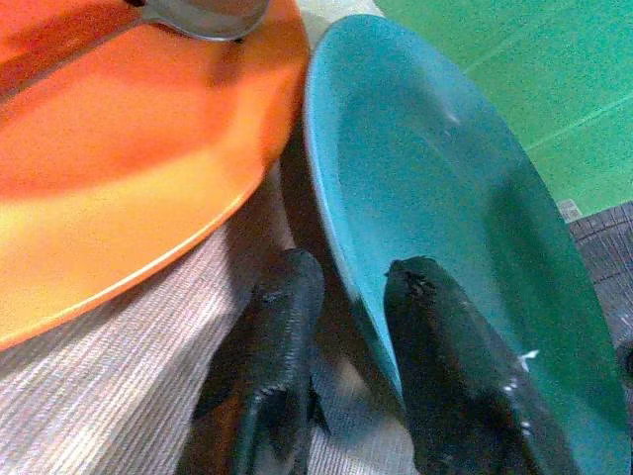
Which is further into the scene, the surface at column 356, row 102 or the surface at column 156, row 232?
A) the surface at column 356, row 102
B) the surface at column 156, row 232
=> A) the surface at column 356, row 102
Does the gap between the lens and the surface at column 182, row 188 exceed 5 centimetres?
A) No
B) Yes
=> B) Yes
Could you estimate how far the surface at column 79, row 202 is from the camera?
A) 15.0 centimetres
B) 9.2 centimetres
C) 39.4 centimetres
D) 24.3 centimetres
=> B) 9.2 centimetres
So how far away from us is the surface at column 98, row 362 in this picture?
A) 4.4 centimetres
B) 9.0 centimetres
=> B) 9.0 centimetres
